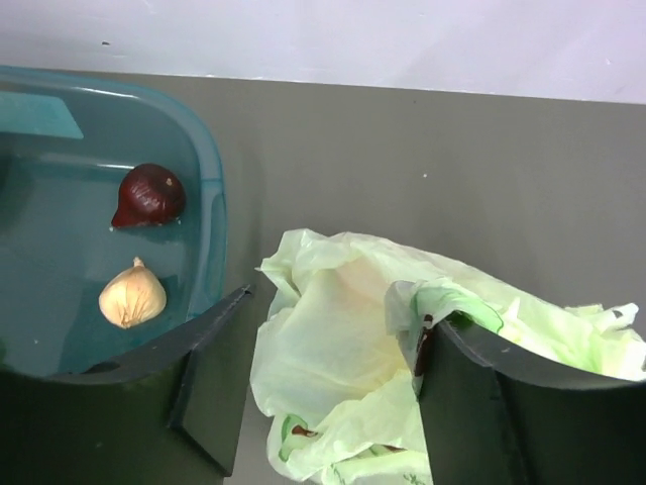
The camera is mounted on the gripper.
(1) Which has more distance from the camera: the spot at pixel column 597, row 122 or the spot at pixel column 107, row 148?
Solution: the spot at pixel column 597, row 122
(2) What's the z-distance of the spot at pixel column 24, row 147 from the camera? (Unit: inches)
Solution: 13.3 inches
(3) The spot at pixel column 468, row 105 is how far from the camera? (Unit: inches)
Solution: 18.7 inches
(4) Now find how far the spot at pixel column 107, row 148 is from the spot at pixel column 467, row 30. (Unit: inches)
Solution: 14.1 inches
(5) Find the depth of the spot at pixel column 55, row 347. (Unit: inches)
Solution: 12.3 inches
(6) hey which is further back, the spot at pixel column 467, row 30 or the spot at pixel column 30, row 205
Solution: the spot at pixel column 467, row 30
